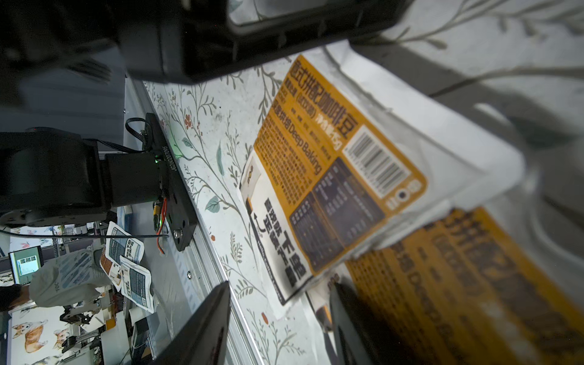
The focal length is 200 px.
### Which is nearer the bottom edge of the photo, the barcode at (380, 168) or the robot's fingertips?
the robot's fingertips

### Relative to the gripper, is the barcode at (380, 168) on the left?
no

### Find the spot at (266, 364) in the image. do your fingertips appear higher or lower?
higher

